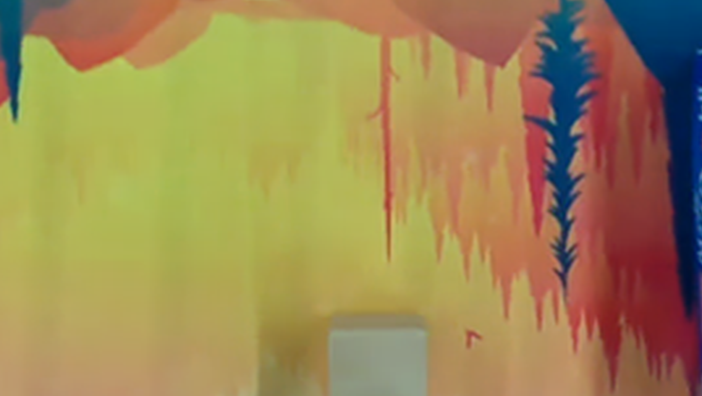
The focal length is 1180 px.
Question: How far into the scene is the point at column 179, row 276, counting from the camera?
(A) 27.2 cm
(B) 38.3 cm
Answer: (B)

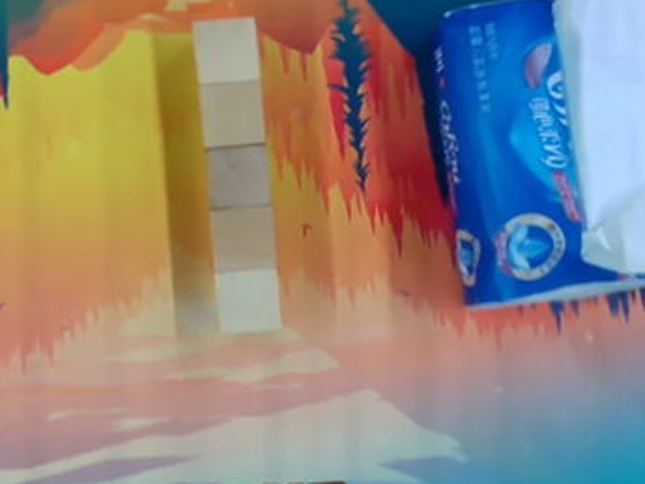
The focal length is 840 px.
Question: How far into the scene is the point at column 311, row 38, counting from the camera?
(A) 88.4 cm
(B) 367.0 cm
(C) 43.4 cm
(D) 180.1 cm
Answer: (C)

